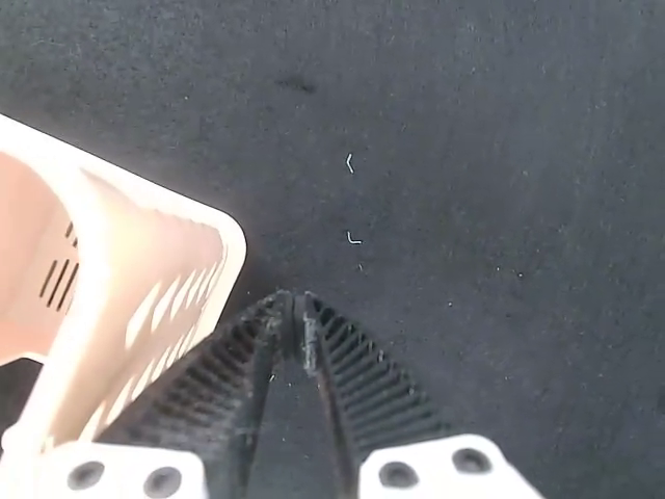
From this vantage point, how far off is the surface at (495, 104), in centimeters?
22.7 cm

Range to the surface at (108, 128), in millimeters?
211 mm

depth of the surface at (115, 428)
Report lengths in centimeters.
8.3 cm

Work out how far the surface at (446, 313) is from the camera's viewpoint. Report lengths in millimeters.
227 mm

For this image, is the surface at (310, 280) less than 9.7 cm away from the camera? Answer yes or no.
no

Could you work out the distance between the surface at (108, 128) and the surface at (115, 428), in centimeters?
16.7 cm

